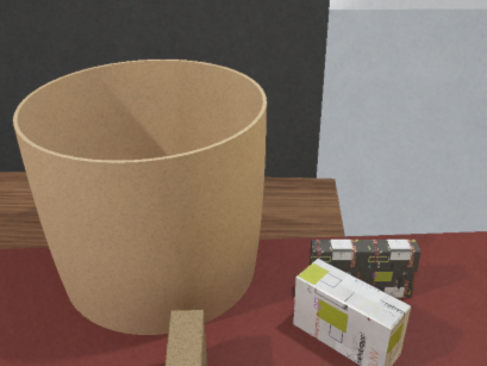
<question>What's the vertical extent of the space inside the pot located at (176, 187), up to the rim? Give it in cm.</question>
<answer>17.4</answer>
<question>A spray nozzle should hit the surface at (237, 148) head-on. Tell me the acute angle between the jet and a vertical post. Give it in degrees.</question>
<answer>90</answer>
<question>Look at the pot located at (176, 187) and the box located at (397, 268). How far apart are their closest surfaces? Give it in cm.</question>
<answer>4.8</answer>
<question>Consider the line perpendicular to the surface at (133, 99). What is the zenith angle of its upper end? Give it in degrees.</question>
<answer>89</answer>
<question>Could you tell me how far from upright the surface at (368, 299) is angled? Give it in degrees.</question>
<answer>90</answer>
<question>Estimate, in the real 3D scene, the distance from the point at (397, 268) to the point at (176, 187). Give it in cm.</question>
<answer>22.3</answer>
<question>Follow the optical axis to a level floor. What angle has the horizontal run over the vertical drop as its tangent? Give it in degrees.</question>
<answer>58</answer>
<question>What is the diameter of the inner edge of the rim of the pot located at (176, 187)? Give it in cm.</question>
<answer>20.3</answer>
